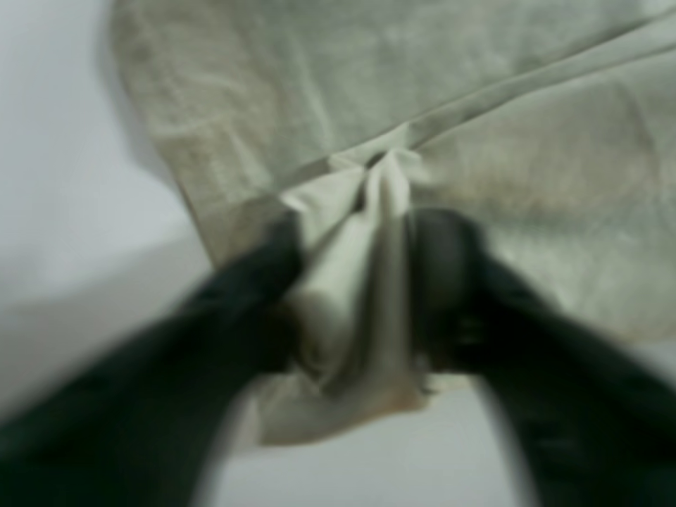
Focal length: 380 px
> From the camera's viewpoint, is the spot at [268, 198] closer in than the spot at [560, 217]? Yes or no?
no
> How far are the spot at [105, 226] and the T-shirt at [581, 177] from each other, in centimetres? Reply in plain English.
Measured point to point, the spot at [105, 226] and the T-shirt at [581, 177] are 18.3 cm apart.
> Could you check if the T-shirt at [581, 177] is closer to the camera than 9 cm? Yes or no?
no
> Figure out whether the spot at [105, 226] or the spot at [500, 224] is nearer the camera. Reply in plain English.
Of the spot at [500, 224] and the spot at [105, 226], the one in front from the camera's view is the spot at [500, 224].
